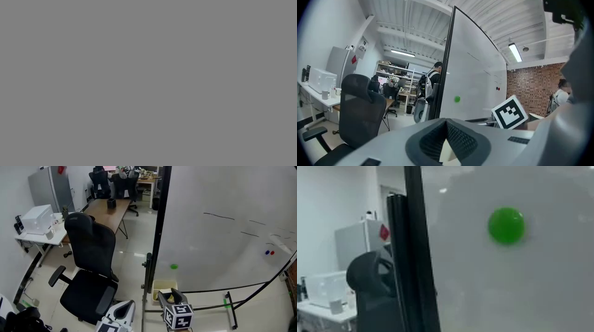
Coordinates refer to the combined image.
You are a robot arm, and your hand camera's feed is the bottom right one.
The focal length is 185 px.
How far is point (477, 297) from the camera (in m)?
0.182
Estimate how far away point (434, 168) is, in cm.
18.6
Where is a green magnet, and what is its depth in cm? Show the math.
Pixel: (506, 227)
Edges: (506, 206), (506, 245)
Apparent size = 245 - 206 = 39 px
Real size ~ 3.4 cm
Distance = focal length * real size / apparent size = 185 * 3.4 / 39 = 16.1 cm
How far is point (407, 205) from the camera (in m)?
0.204
